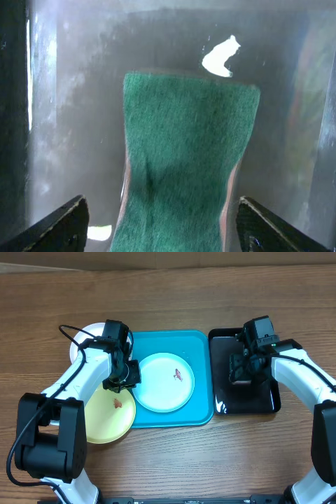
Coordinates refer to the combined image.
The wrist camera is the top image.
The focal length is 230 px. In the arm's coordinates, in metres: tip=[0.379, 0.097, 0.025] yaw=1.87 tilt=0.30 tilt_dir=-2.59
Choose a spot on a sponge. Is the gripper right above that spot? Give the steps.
Sponge: at (185, 154)
Going straight down, the gripper lands at: (161, 207)
Offset right in the image ≈ 0.009 m
Offset up in the image ≈ 0.023 m
Image right, in the arm's axes = (cos(yaw), sin(yaw)) = (cos(1.87), sin(1.87)) = (-0.295, 0.956)
Image up, in the arm's axes = (-sin(yaw), cos(yaw)) = (-0.956, -0.295)
Move = offset right × image right + offset up × image up = 0.009 × (-0.295, 0.956) + 0.023 × (-0.956, -0.295) = (-0.025, 0.002) m
Target = tip + move = (0.379, 0.097) + (-0.025, 0.002) = (0.354, 0.099) m
Distance to move = √((-0.025)² + 0.002²) = 0.025 m
Lined up (within 0.02 m)? 0.025 ≥ 0.02, so no
